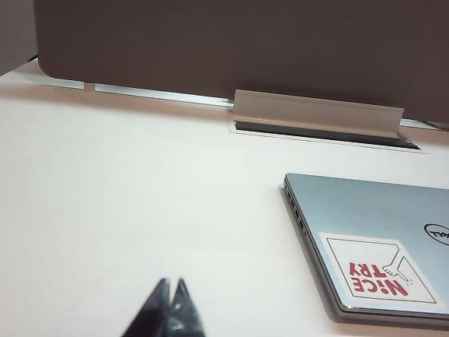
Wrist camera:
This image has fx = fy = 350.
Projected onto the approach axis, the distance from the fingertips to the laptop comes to 0.245 meters.
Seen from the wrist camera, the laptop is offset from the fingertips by 0.193 meters right.
